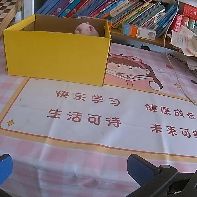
Query: How far from the camera would you say the pink plush toy at pixel (87, 29) is?
Result: 0.482 m
Query: Tell me if the yellow cardboard box at pixel (57, 57) is farther away than the surface at (130, 132).
Result: yes
Query: whether the surface at (103, 121) is farther from the viewer than the surface at (84, 24)
Result: no
Query: the surface at (3, 4) or the surface at (127, 110) nearer to camera
Result: the surface at (127, 110)
Query: What's the depth of the surface at (72, 47) in this frame?
Result: 0.362 m
Query: How much distance separates the camera from the surface at (46, 78)?
Result: 0.409 m
Query: how far is it the yellow cardboard box at pixel (57, 57) to the pink plush toy at pixel (87, 29)
Result: 0.162 m
